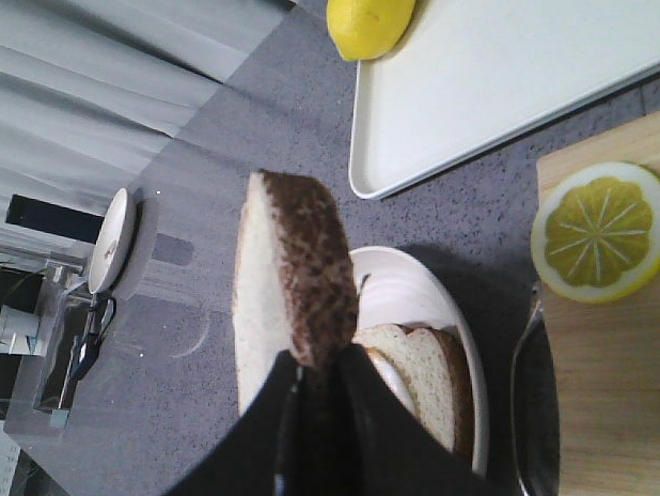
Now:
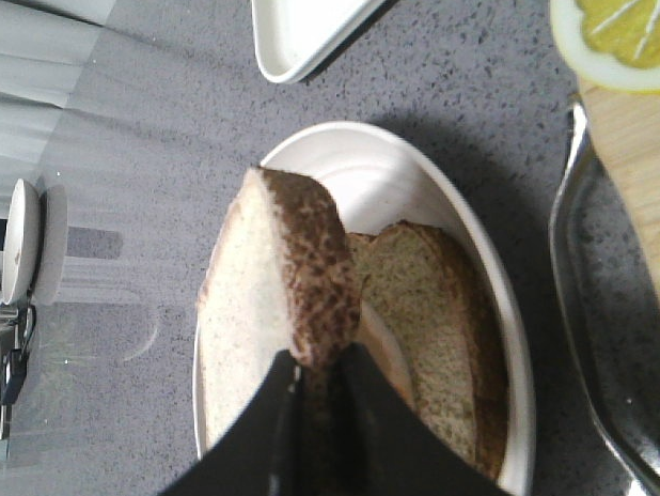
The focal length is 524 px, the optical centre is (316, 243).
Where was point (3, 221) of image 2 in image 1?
[97, 218]
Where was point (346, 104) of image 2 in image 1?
[406, 226]
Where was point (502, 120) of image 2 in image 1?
[503, 275]
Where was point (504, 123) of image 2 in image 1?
[504, 277]
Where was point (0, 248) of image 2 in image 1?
[91, 241]
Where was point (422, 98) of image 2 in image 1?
[457, 242]
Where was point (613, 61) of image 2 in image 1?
[557, 274]
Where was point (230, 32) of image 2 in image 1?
[329, 138]
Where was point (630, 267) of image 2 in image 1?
[554, 391]
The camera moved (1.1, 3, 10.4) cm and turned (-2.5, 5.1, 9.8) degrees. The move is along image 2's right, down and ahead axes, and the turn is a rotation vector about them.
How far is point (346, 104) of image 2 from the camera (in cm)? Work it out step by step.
Match in image 1: (406, 226)
Lens distortion: small
Without the rotation = (406, 226) rotated by (2.5, -5.1, -9.8) degrees = (353, 192)
Parallax in y = 192 - 104 = 88 px
Pixels from centre = 192 - 243 = -51 px
Depth = (focal length * move down - pixels from centre * move ahead) / parallax = (524 * 3 - (-51) * 10.4) / 88 = (1572 - (-530.4)) / 88 = 2102.4 / 88 = 23.9 cm
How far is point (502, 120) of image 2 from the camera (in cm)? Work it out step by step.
Match in image 1: (503, 275)
Lens distortion: small
Without the rotation = (503, 275) rotated by (2.5, -5.1, -9.8) degrees = (453, 224)
Parallax in y = 224 - 120 = 104 px
Pixels from centre = 224 - 243 = -19 px
Depth = (focal length * move down - pixels from centre * move ahead) / parallax = (524 * 3 - (-19) * 10.4) / 104 = (1572 - (-197.6)) / 104 = 1769.6 / 104 = 17.0 cm
